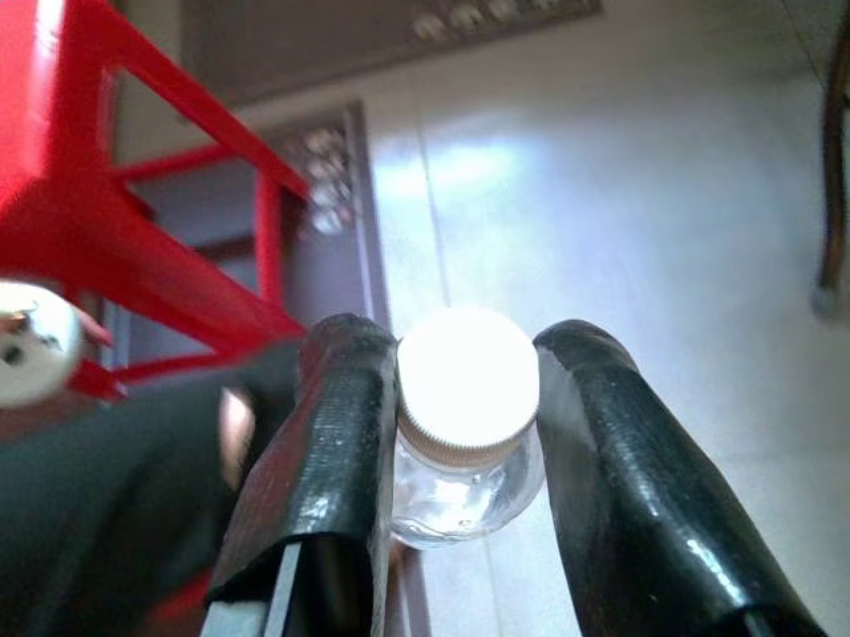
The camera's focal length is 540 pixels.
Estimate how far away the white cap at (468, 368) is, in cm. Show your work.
True size: about 2.7 cm
Edges: (468, 308), (468, 465)
Size in pixels = 465 - 308 = 157 px
Depth = focal length * true size / size in pixels = 540 * 2.7 / 157 = 9.3 cm
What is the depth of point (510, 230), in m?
0.821
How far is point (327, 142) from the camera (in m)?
0.940
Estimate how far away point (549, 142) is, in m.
0.853
